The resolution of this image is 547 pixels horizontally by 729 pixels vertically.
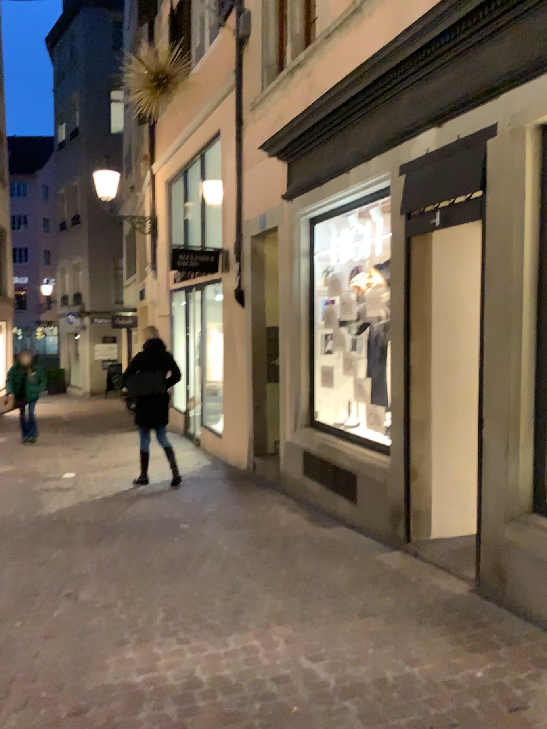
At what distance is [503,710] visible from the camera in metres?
2.41

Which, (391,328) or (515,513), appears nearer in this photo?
(515,513)

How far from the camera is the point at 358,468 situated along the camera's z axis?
4975 millimetres

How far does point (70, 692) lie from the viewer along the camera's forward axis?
2626 mm

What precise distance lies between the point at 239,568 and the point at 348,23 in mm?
3921

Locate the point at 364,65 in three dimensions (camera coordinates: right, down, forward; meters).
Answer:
(0.59, -1.95, 4.19)

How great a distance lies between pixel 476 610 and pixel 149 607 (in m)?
1.72

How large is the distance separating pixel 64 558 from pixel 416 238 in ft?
10.4

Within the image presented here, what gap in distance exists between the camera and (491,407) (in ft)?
11.3

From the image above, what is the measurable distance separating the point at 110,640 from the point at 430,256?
3029mm

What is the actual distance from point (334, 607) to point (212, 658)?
0.80m

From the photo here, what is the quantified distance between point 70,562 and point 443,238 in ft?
10.9

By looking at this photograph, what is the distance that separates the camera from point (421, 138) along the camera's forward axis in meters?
3.98

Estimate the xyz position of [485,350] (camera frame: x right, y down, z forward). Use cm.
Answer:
(113, -8, 344)

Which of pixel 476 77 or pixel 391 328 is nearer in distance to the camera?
pixel 476 77

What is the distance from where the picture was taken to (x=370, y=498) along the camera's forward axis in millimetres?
4813

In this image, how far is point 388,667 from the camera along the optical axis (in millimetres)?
2747

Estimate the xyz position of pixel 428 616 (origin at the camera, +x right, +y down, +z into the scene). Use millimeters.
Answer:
(776, 1267, 3254)

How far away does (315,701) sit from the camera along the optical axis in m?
2.50

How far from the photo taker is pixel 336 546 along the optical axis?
4468 mm
